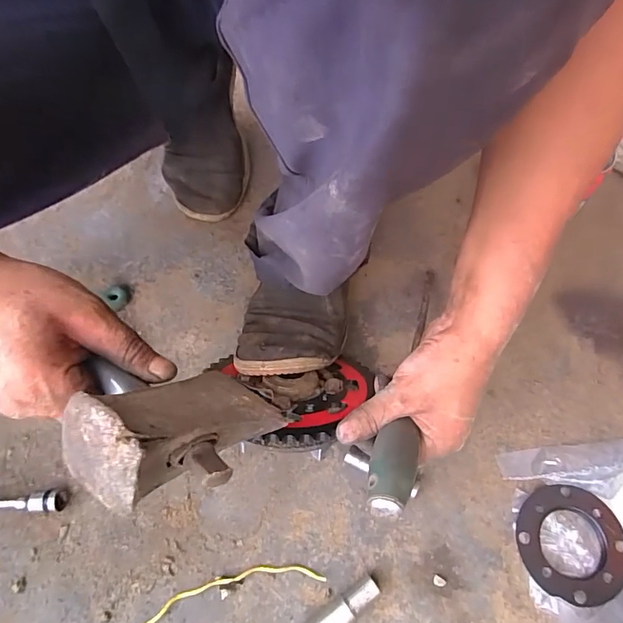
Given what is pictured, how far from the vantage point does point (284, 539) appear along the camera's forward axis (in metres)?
0.405

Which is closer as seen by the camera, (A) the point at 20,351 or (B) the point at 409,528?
(A) the point at 20,351

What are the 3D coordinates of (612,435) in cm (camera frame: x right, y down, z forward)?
(31.2, 12.9, 42.6)

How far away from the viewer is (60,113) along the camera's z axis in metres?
0.418

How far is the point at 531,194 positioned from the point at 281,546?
1.200 ft

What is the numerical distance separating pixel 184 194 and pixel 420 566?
1.583 ft

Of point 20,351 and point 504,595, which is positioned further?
point 504,595

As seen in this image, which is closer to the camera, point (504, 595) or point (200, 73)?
point (504, 595)

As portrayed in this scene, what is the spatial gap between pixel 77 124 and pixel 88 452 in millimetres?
328

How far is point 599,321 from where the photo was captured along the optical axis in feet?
1.591

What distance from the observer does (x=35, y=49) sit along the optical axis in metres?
0.377

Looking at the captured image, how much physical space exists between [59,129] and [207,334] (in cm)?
22.6

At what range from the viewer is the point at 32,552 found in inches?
16.23

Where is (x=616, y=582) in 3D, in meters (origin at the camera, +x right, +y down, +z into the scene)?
(0.276, 0.245, 0.358)

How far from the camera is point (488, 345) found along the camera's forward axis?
0.999 feet

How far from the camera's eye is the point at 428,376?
12.08 inches

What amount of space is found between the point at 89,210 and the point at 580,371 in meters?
0.605

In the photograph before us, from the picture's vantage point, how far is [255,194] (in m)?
0.583

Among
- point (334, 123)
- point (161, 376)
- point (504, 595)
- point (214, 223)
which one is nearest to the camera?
point (334, 123)

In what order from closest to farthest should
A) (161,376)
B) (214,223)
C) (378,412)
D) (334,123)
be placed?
1. (334,123)
2. (161,376)
3. (378,412)
4. (214,223)

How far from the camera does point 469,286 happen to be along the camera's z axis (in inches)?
12.71

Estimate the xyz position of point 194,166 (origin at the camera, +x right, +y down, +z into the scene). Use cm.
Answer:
(-13.9, -17.1, 56.6)

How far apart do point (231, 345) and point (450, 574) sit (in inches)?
12.61
